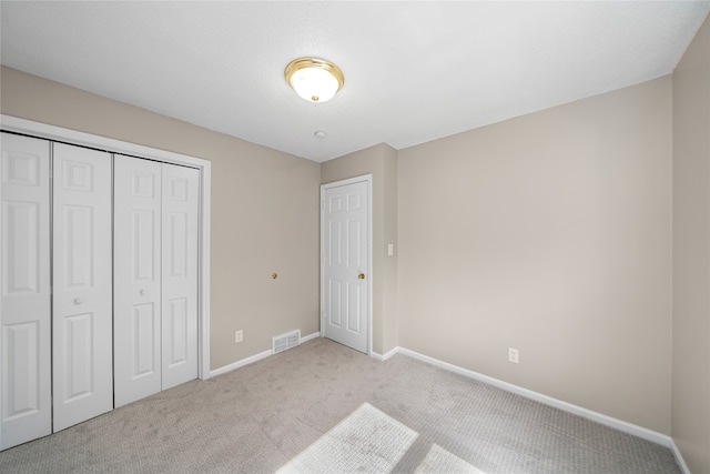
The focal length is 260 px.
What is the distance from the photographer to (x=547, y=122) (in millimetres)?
2148

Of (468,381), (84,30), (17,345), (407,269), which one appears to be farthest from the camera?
(407,269)

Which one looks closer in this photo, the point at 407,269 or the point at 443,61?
the point at 443,61

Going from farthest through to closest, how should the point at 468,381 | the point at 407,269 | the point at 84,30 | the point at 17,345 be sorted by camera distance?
the point at 407,269
the point at 468,381
the point at 17,345
the point at 84,30

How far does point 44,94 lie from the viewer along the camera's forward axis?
5.82 ft

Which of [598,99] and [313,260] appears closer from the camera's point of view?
[598,99]

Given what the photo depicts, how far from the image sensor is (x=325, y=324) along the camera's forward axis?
11.7 feet

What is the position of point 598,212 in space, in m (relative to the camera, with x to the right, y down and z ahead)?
(1.79, -0.18, 1.93)

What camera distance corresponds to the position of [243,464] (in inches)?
62.7

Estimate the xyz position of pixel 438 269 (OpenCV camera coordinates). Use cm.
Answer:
(89, 34, 280)

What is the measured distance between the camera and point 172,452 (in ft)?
5.49

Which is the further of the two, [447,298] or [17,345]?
[447,298]

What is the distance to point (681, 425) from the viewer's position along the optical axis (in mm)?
1571

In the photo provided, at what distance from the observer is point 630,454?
1654 millimetres

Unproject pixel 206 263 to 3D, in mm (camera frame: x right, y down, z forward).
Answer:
(-1427, 257, 2537)

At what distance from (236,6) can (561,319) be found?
2916 millimetres

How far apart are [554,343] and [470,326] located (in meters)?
0.66

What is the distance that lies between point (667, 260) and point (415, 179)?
2028mm

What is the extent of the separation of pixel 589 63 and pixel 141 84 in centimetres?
295

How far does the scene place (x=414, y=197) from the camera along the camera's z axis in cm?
301

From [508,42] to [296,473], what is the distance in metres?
2.72

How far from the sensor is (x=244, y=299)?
2.83 metres

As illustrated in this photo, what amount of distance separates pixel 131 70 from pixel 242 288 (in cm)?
198
